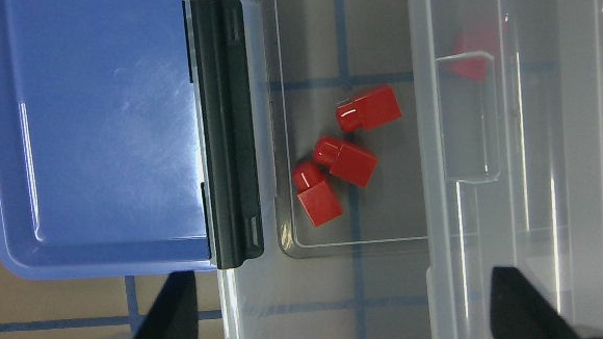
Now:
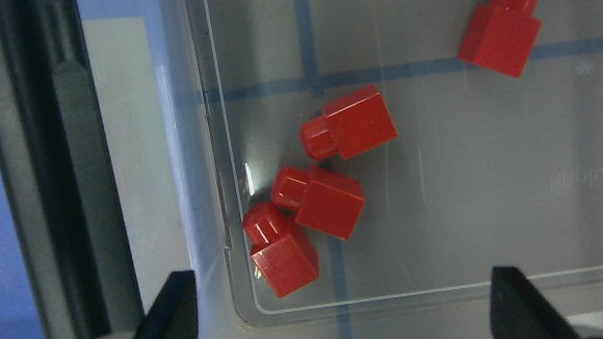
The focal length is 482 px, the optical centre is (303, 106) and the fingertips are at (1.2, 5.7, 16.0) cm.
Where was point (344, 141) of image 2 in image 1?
[366, 118]
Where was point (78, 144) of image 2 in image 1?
[235, 94]
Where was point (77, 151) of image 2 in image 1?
[234, 98]
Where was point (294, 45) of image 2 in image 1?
[334, 54]
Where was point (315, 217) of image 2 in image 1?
[343, 170]
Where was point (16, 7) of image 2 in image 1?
[216, 11]
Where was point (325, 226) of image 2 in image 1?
[350, 176]
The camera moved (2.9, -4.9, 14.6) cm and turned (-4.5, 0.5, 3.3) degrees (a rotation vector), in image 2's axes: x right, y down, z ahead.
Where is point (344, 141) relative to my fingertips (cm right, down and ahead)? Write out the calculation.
In image 1: (366, 118)
Lens distortion: small
Without the rotation = (366, 118) rotated by (4.5, -0.5, -3.3) degrees = (361, 77)
Shift in y = 77 − 141 = -64 px
Pixels from centre = 77 − 106 = -29 px
Depth = (focal length × move down − pixels from centre × move ahead) / shift = (482 × (-4.9) − (-29) × 14.6) / (-64) = (-2361.8 − (-423.4)) / (-64) = -1938.4 / (-64) = 30.3 cm
Right of the camera = (x − centre x) × depth / focal length = (344 − 303) × 30.3 / 482 = 2.6 cm
Down from the camera = (y − centre y) × depth / focal length = (141 − 106) × 30.3 / 482 = 2.2 cm
Offset = (right, down, depth) − fingertips = (2.6, 2.2, 30.3) − (1.2, 5.7, 16.0) = (1.4, -3.5, 14.3) cm
Would the fingertips close on that exact spot? no
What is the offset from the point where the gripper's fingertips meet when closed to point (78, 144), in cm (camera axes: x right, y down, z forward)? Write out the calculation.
In image 1: (235, 94)
Lens distortion: small
Without the rotation = (235, 94) rotated by (4.5, -0.5, -3.3) degrees = (229, 60)
Shift in x = 229 − 78 = 151 px
Pixels from centre = 229 − 303 = -74 px
Depth = (focal length × move right − pixels from centre × move ahead) / shift = (482 × 2.9 − (-74) × 14.6) / 151 = (1397.8 − (-1080.4)) / 151 = 2478.2 / 151 = 16.4 cm
Right of the camera = (x − centre x) × depth / focal length = (78 − 303) × 16.4 / 482 = -7.7 cm
Down from the camera = (y − centre y) × depth / focal length = (144 − 106) × 16.4 / 482 = 1.3 cm
Offset = (right, down, depth) − fingertips = (-7.7, 1.3, 16.4) − (1.2, 5.7, 16.0) = (-8.9, -4.4, 0.4) cm
Would the fingertips close on that exact spot? no
